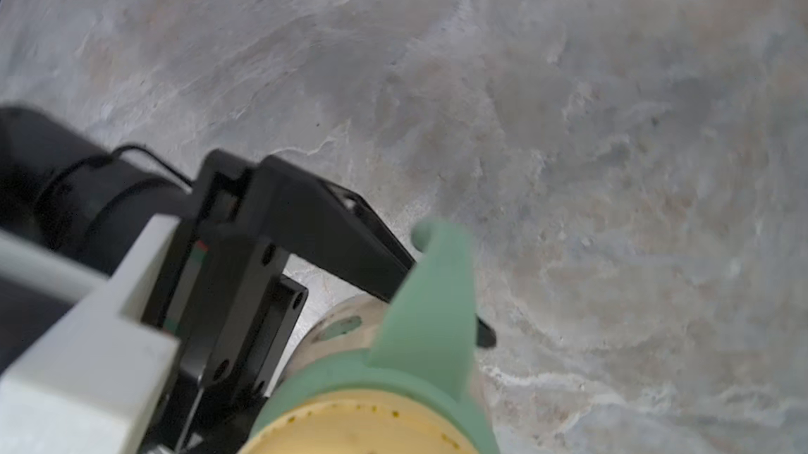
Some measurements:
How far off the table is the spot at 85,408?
Its height is 300 mm.

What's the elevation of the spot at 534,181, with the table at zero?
It's 0 mm up.

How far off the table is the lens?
The camera is at 353 mm.

